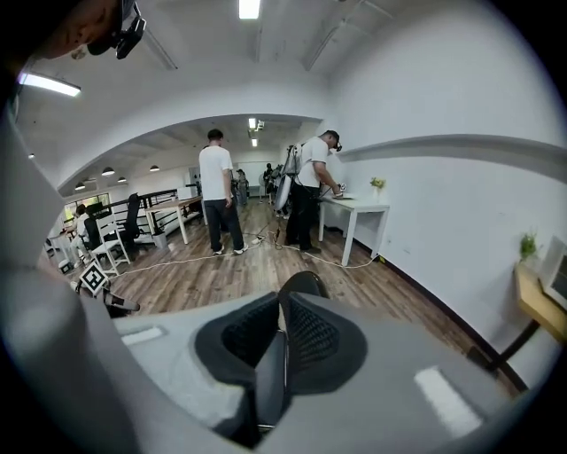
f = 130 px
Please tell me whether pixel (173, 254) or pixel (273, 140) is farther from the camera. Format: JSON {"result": "pixel (273, 140)"}
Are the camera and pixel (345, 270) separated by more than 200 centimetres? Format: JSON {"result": false}
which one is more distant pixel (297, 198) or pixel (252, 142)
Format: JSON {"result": "pixel (252, 142)"}
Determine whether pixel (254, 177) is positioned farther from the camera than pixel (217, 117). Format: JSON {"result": true}
